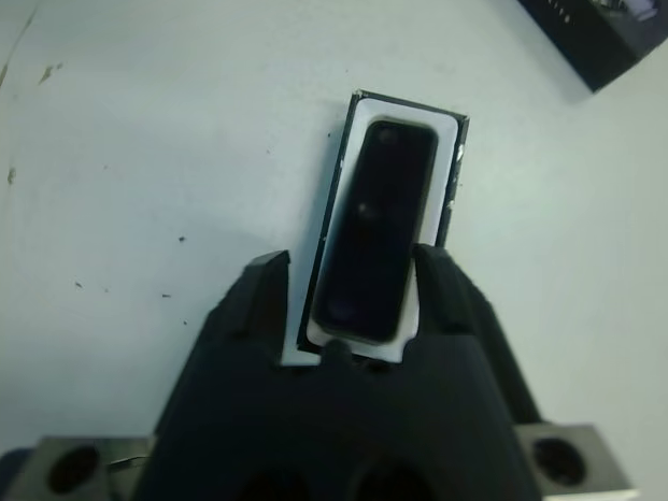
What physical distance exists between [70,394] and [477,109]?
0.219 metres

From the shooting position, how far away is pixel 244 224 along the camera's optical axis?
14.3 cm

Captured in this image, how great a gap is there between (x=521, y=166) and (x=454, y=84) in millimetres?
49

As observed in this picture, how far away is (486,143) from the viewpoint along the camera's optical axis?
14.9 cm

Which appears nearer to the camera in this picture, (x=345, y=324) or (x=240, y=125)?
(x=345, y=324)

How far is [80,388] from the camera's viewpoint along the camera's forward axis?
0.440 ft

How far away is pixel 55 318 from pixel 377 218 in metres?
0.142

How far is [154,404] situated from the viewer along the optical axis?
13.4 cm

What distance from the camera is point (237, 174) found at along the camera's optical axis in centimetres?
14.5

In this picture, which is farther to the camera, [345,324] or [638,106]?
[638,106]

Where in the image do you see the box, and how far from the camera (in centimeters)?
(404, 109), 13.0 centimeters

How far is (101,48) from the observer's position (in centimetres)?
14.9

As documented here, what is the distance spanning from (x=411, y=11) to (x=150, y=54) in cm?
12.2

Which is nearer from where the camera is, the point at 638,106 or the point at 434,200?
the point at 434,200

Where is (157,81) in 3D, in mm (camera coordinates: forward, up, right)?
(148, 75, -78)

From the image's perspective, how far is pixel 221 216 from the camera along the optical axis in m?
0.143

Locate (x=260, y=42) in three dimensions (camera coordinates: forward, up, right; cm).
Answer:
(15.1, 9.4, -3.3)

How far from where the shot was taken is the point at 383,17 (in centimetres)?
15.4
